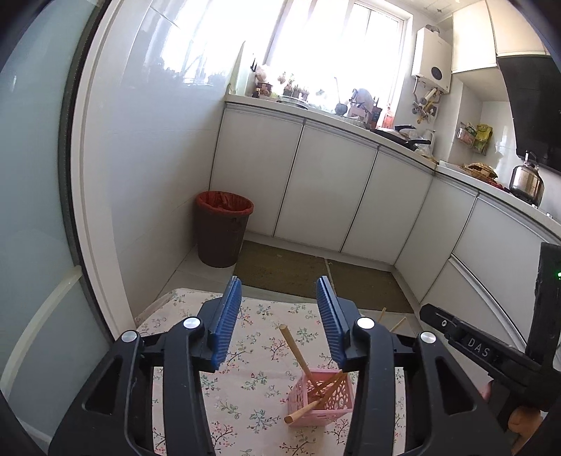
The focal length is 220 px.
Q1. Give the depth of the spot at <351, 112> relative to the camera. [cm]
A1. Maybe 137.0 cm.

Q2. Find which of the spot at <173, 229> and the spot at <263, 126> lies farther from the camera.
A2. I'd go with the spot at <263, 126>.

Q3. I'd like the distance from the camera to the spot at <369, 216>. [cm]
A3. 113.3 cm, roughly.

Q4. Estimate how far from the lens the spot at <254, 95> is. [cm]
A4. The spot at <254, 95> sits about 124.8 cm away.

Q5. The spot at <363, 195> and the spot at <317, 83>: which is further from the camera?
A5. The spot at <317, 83> is further away.

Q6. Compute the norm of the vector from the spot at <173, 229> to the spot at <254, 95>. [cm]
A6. I'd say 104.6 cm.

